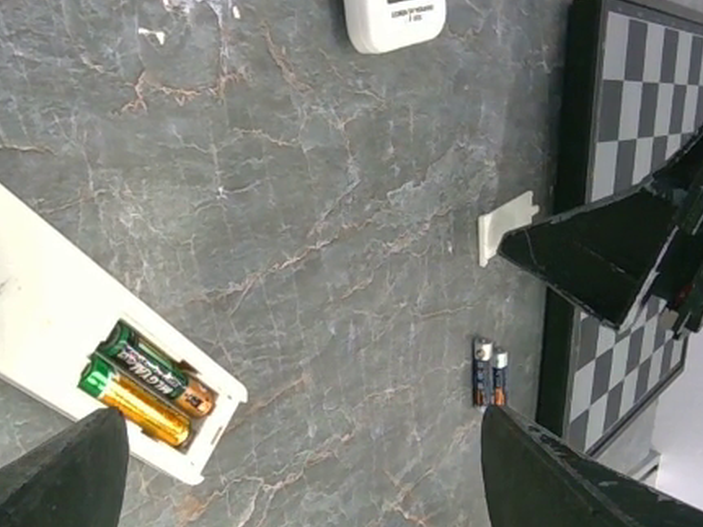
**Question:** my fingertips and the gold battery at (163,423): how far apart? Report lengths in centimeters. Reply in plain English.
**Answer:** That's about 6.9 cm.

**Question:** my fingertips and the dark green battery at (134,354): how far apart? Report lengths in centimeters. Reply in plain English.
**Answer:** That's about 6.5 cm.

